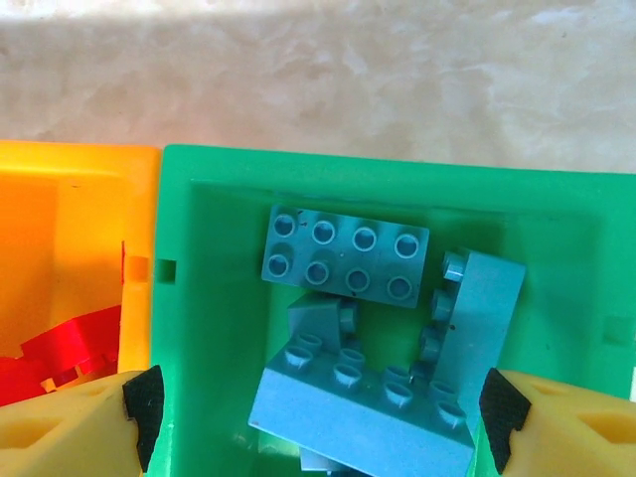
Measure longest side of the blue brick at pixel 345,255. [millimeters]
I'd guess 62 millimeters.
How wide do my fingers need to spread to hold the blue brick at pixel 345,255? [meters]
The blue brick at pixel 345,255: about 0.031 meters.
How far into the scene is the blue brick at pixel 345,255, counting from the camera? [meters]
Looks like 0.153 meters.
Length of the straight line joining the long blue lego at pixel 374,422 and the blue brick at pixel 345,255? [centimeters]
They're about 6.3 centimeters apart.
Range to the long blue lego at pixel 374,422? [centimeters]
11.0 centimeters, roughly.
